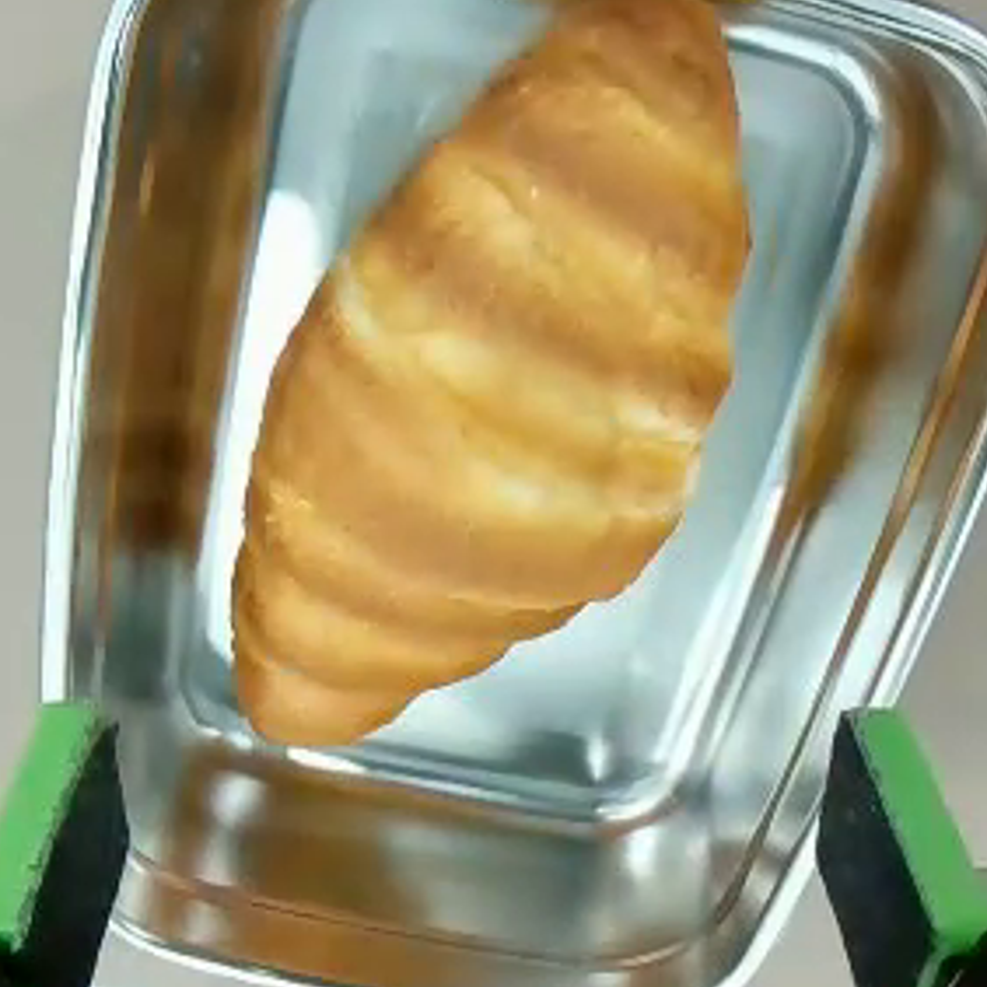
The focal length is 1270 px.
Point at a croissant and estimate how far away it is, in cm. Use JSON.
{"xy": [502, 365], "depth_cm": 17.7}
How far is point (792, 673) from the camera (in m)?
0.215
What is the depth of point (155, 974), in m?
0.293
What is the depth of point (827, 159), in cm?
20.3
